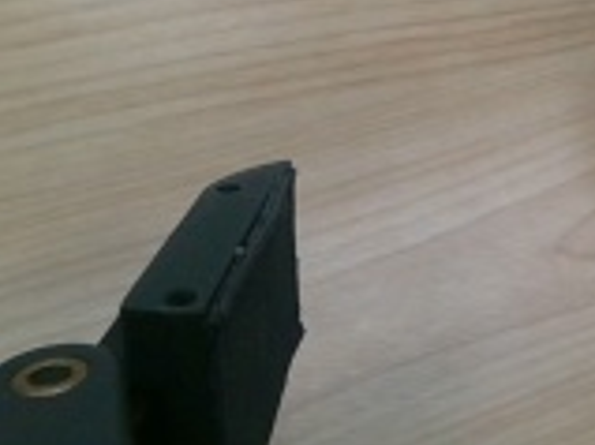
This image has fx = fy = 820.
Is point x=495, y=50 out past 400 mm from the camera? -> No.
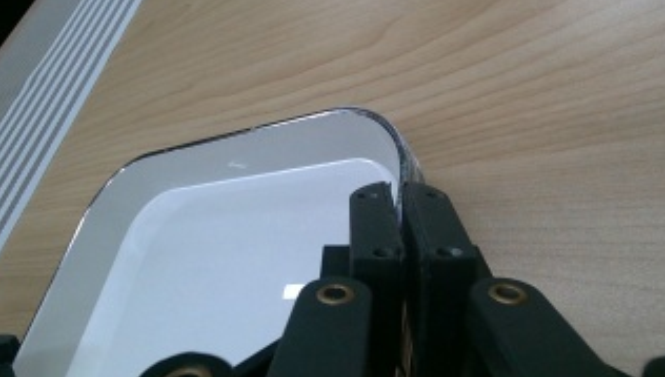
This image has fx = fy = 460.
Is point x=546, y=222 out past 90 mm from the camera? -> Yes.
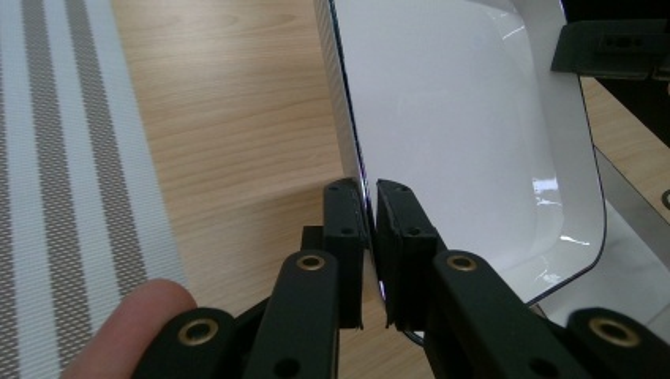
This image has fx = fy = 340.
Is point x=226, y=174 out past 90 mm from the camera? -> Yes.
